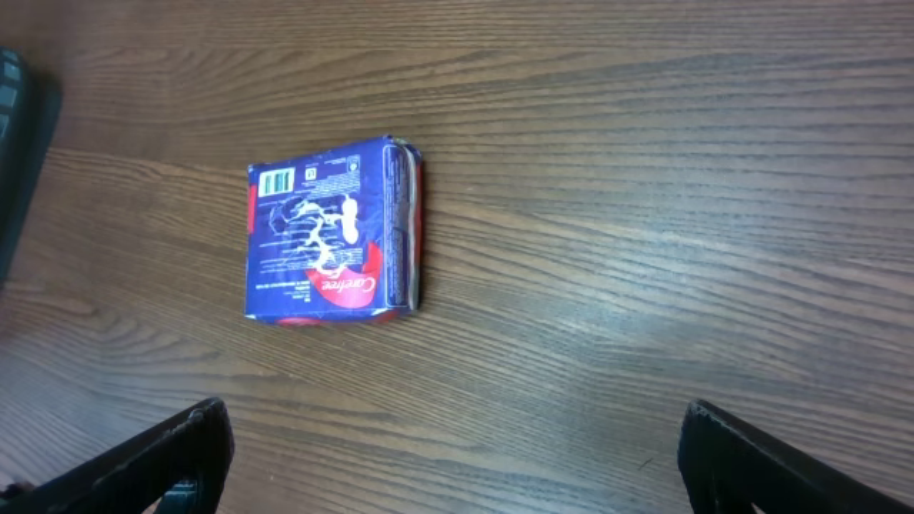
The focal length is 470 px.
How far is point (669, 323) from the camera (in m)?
0.283
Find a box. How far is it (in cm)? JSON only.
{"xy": [334, 216], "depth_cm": 31.1}
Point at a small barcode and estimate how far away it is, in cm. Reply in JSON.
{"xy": [277, 179], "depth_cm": 33.6}
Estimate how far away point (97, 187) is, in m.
0.509
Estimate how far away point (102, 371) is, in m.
0.466
